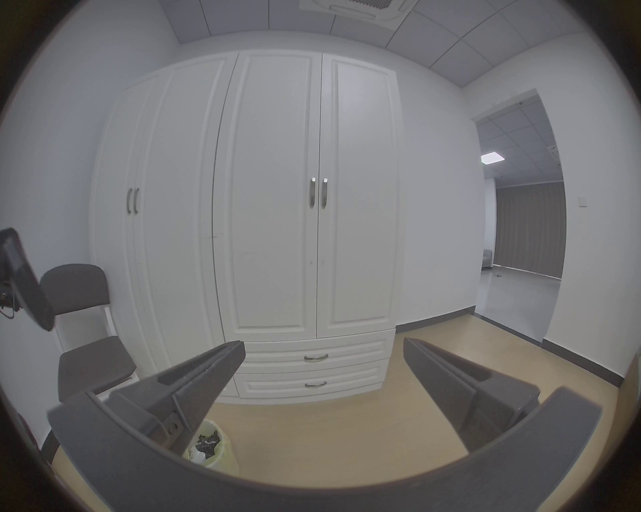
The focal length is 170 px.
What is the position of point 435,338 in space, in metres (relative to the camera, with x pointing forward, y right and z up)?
(1.306, 1.054, -0.748)

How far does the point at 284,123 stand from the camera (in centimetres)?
55.7

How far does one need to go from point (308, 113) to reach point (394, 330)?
3.442ft

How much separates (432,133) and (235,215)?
184.2cm

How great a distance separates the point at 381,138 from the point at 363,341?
0.919m

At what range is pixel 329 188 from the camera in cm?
62.9

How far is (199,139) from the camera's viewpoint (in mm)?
503

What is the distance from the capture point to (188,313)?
59.1 cm

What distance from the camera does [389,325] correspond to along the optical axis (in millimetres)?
770

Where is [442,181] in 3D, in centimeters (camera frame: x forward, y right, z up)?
(132.8, 113.6, 69.8)

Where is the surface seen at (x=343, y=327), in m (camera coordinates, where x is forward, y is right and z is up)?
(0.726, 0.104, -0.312)

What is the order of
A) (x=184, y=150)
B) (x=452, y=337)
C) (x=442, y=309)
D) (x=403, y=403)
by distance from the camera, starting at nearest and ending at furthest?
(x=184, y=150), (x=403, y=403), (x=452, y=337), (x=442, y=309)

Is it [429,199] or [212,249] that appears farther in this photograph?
[429,199]

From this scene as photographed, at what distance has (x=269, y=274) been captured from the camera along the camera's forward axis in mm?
636

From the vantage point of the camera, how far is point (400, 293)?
0.748m

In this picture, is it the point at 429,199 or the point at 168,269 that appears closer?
the point at 168,269

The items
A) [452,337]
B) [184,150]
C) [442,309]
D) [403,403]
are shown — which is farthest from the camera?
[442,309]

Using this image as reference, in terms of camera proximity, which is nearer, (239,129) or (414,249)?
(239,129)

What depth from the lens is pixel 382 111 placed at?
614mm

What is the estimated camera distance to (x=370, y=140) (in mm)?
627

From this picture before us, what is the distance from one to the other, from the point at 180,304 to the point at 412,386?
1334mm

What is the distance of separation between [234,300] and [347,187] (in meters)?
0.625

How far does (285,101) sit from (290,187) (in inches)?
14.69
